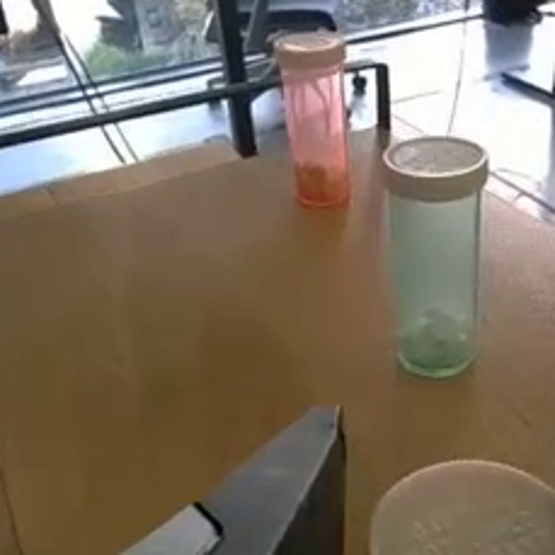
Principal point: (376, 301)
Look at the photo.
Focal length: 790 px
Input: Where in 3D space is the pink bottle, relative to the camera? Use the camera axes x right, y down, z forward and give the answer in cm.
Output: [-3.0, -8.7, 28.0]
